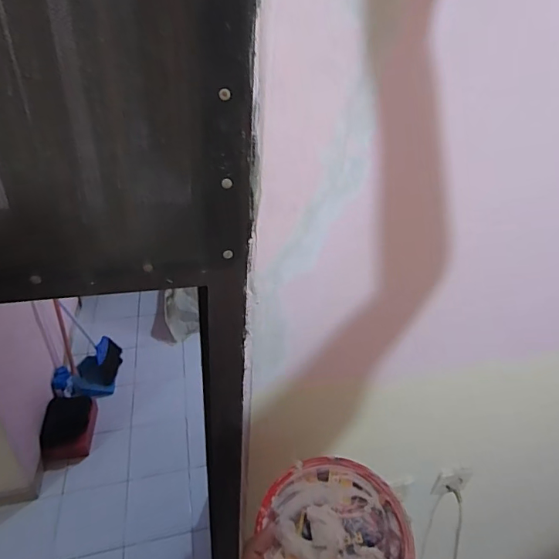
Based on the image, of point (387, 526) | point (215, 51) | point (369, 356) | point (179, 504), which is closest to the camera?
point (215, 51)

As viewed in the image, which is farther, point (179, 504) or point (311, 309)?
point (179, 504)

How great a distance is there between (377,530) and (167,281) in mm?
339

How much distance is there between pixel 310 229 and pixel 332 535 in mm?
307

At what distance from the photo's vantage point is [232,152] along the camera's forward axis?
376 millimetres

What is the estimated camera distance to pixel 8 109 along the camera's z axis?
12.81 inches

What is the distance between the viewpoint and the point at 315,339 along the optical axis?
1.866 ft

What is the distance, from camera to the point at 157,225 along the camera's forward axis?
41.2 centimetres

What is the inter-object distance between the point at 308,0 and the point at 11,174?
271 millimetres

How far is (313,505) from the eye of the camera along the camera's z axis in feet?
1.606

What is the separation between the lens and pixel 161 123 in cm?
35.3

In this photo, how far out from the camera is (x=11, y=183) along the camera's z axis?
360 millimetres

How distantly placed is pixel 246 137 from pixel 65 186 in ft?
0.513

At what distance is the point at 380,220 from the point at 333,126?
125mm

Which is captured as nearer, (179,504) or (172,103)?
(172,103)

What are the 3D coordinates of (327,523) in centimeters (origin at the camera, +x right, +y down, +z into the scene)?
(5.0, 24.6, 46.3)

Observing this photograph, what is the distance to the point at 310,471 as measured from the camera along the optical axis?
0.525m

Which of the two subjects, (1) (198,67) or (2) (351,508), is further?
(2) (351,508)

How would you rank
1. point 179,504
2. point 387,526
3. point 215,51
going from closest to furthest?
1. point 215,51
2. point 387,526
3. point 179,504

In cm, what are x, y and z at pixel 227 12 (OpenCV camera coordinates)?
(-3.8, -19.7, 30.7)

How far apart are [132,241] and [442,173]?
0.313 meters

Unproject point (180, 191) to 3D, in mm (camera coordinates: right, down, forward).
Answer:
(-90, -82, 395)

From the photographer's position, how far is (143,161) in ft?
1.213
